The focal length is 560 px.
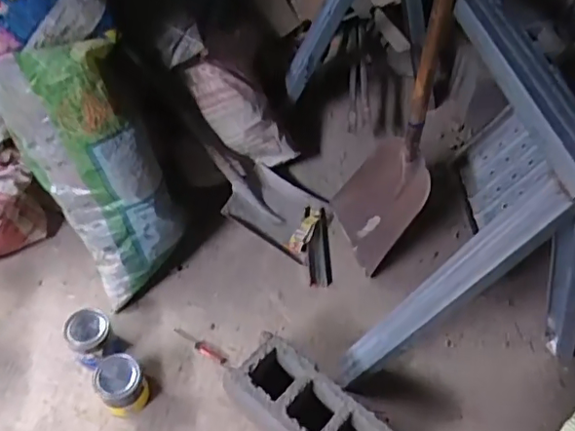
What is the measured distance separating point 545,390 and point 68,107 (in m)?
1.30

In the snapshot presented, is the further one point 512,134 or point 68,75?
point 512,134

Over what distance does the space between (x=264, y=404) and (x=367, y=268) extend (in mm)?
524

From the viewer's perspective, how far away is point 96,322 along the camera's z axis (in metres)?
1.31

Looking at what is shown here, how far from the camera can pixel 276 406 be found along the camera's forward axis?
3.788 feet

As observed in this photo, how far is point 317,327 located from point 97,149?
2.303ft

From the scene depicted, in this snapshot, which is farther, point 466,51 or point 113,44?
point 466,51

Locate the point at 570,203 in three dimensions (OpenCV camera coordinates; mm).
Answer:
(424, -18, 837)

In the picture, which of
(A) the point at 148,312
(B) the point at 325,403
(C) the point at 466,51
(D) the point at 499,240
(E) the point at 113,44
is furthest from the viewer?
(C) the point at 466,51

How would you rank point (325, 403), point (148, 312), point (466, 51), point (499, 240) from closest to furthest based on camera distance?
point (499, 240) → point (325, 403) → point (148, 312) → point (466, 51)

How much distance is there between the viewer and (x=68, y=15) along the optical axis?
1.22 m

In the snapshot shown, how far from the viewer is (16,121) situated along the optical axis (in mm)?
1258

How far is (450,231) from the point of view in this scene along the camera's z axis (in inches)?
63.84

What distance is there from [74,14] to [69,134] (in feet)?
0.85

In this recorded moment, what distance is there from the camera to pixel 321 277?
60.44 inches

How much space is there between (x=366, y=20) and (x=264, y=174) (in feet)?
2.01

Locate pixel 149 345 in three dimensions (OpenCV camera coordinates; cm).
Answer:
(-34.4, 32.5, 140.3)

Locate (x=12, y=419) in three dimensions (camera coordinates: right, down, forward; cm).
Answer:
(-62.8, 46.6, 128.6)

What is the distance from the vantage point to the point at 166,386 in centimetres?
132.9

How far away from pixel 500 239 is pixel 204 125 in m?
0.89

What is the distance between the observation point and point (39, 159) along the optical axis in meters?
1.32

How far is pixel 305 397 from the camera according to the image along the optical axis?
3.839ft

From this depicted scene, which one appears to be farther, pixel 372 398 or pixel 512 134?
pixel 512 134
